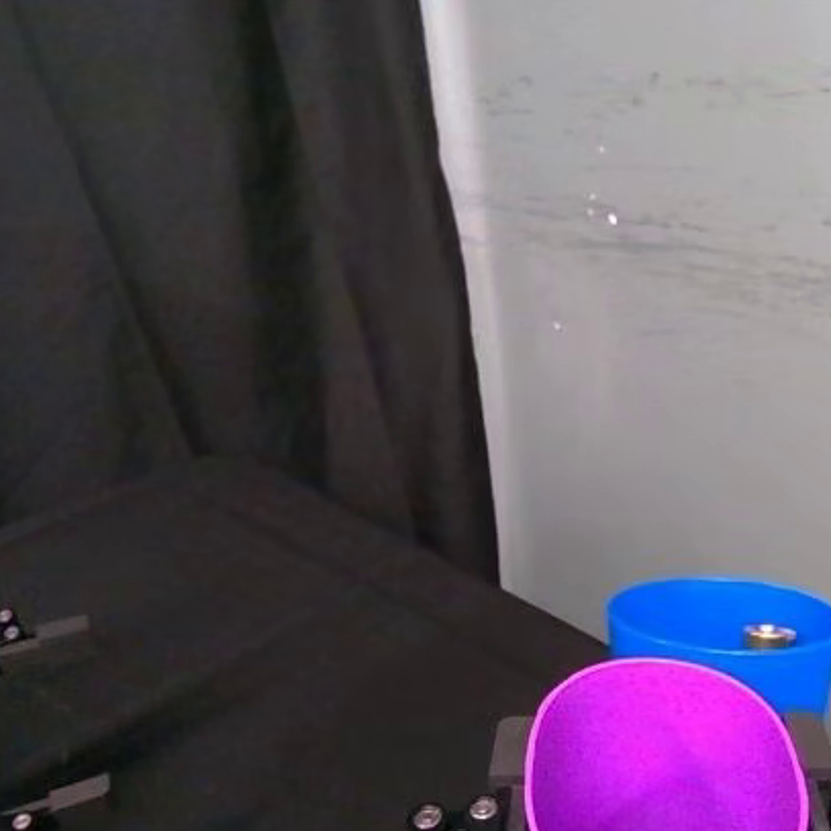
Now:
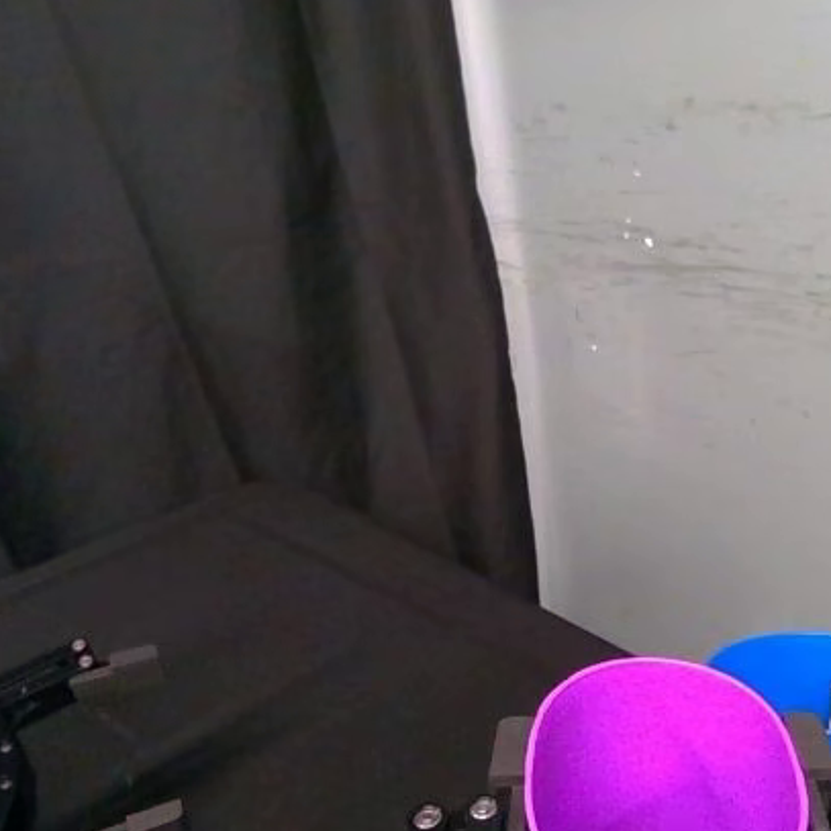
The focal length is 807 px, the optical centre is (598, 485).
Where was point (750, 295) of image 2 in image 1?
[713, 275]
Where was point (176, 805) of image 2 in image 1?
[103, 780]
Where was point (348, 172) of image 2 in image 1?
[306, 139]
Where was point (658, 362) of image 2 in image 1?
[621, 341]
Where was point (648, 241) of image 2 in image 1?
[612, 219]
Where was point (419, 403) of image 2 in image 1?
[378, 378]
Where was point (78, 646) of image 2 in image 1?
[4, 616]
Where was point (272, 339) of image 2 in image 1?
[226, 309]
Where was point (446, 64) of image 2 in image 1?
[409, 30]
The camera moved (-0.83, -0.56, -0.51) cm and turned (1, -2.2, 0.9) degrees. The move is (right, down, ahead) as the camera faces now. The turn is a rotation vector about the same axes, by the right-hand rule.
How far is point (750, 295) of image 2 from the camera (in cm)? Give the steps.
Match in image 1: (713, 275)
Lens distortion: small
Corrected for the turn = (713, 275) rotated by (-1, 2.2, -0.9) degrees = (741, 287)
Parallax in x = 741 - 750 = -9 px, too small to triangulate
Depth ~ 68.7 cm
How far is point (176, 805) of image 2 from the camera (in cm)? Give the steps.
Match in image 1: (103, 780)
Lens distortion: small
Corrected for the turn = (103, 780) rotated by (-1, 2.2, -0.9) degrees = (146, 797)
Parallax in x = 146 - 176 = -30 px
Pixels from centre = 146 - 598 = -452 px
Depth = (focal length * move right - pixels from centre * move ahead) / parallax = (807 * (-0.83) - (-452) * (-0.51)) / (-30) = (-669.81 - 230.52) / (-30) = -900.33 / (-30) = 30.0 cm
